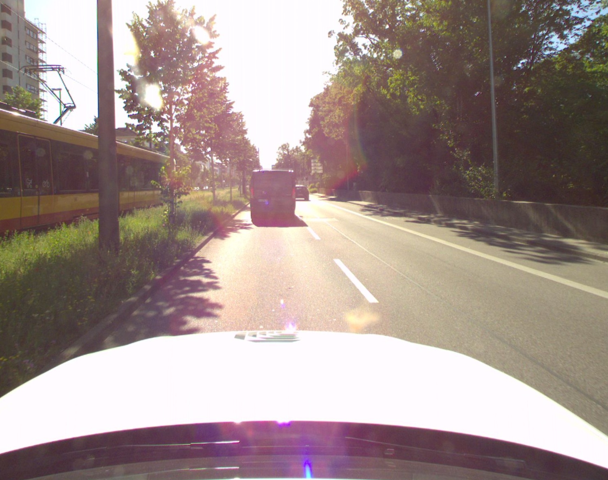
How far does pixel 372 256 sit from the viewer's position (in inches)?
342

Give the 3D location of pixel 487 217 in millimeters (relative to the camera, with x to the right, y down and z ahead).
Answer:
(6111, -848, 14226)

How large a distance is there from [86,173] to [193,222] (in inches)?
234

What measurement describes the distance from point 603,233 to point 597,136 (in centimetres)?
450

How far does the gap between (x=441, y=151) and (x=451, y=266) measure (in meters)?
13.4

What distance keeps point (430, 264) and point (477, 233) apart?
5709mm

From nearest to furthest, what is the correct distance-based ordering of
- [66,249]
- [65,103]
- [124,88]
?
[66,249] → [124,88] → [65,103]

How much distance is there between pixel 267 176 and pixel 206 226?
564 cm

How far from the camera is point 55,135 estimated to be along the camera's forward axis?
1069 cm

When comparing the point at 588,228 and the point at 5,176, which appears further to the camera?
the point at 588,228

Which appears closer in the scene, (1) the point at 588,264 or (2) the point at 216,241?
(1) the point at 588,264

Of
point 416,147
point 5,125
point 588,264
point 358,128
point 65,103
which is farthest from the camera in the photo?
point 358,128

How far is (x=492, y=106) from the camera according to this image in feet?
54.5

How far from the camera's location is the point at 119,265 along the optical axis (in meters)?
5.12

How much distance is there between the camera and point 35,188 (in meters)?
9.90

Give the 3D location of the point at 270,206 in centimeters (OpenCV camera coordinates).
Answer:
(-148, -144, 1685)

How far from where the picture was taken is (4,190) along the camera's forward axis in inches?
335

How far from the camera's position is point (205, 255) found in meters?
8.51

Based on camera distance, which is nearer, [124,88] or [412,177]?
[124,88]

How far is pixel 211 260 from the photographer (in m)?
8.04

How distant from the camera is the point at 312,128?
45977 millimetres

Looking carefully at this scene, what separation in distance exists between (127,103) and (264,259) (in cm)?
749

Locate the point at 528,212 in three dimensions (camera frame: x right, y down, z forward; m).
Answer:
(6.30, -0.85, 12.08)
